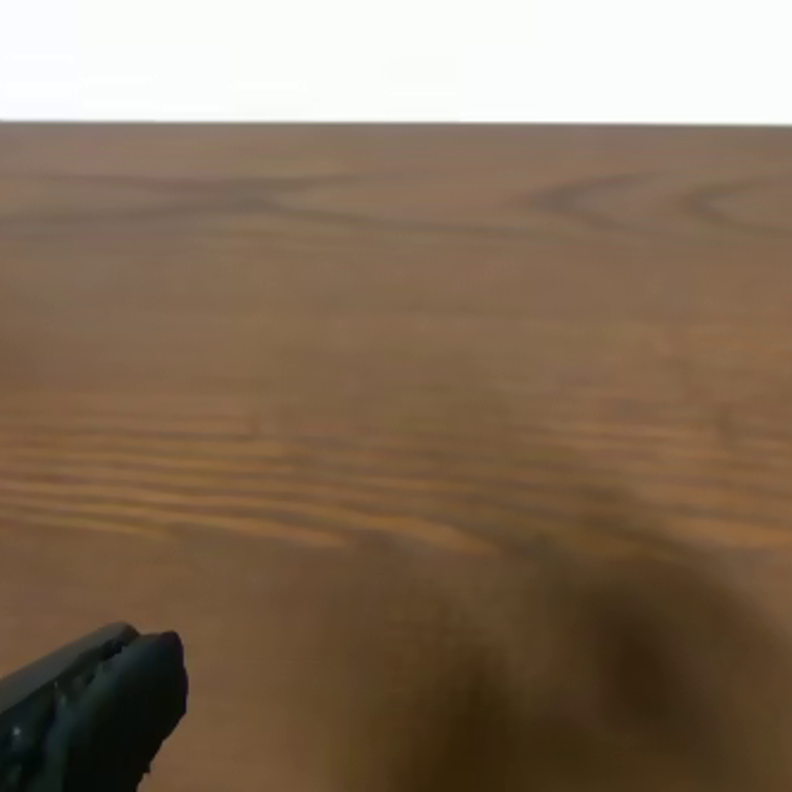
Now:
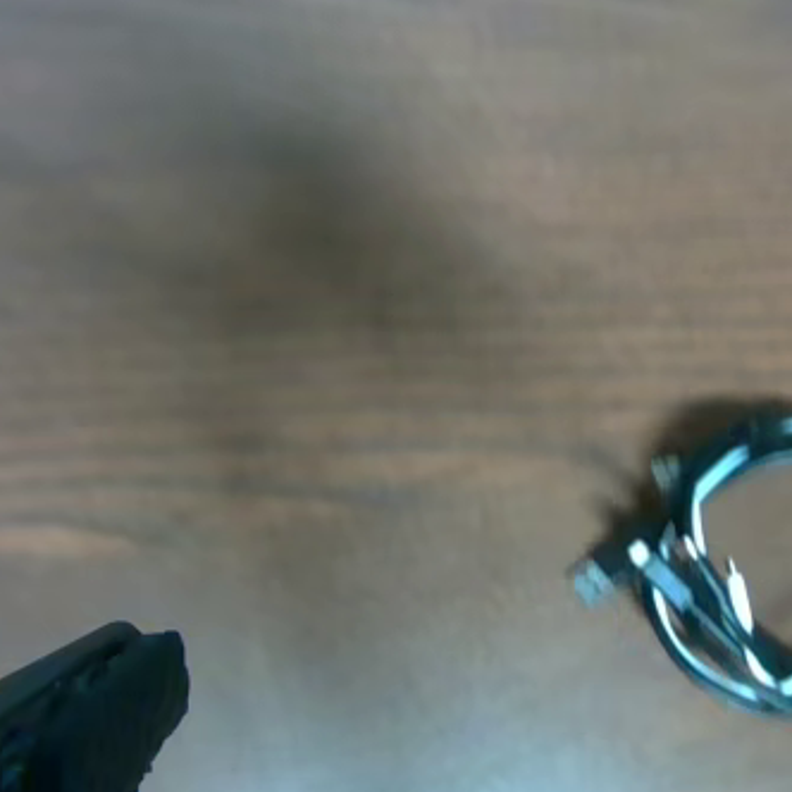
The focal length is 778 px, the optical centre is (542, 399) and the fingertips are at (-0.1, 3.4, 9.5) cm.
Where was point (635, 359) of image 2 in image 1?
out of view
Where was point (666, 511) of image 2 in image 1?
out of view
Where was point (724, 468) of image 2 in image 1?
out of view
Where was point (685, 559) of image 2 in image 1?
out of view
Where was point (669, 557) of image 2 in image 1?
out of view
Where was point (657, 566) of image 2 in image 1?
out of view
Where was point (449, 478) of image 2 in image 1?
[782, 550]
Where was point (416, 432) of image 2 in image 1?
[751, 510]
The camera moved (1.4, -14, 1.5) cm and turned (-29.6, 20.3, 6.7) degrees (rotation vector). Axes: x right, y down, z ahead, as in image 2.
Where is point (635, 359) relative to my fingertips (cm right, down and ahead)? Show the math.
In image 1: out of view, so can't triangulate
Depth ≈ 32.6 cm
Right of the camera = (x - centre x) × depth / focal length = (635 - 542) × 32.6 / 778 = 3.9 cm
Down from the camera = (y - centre y) × depth / focal length = (359 - 399) × 32.6 / 778 = -1.7 cm
Offset = (right, down, depth) - fingertips = (3.9, -1.7, 32.6) - (-0.1, 3.4, 9.5) = (4.0, -5.1, 23.1) cm
Between the fingers? no
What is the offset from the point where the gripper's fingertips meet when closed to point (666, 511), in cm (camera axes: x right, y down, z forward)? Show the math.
In image 1: out of view, so can't triangulate
Depth ≈ 29.9 cm
Right of the camera = (x - centre x) × depth / focal length = (666 - 542) × 29.9 / 778 = 4.8 cm
Down from the camera = (y - centre y) × depth / focal length = (511 - 399) × 29.9 / 778 = 4.3 cm
Offset = (right, down, depth) - fingertips = (4.8, 4.3, 29.9) - (-0.1, 3.4, 9.5) = (4.9, 0.9, 20.4) cm
Between the fingers? no
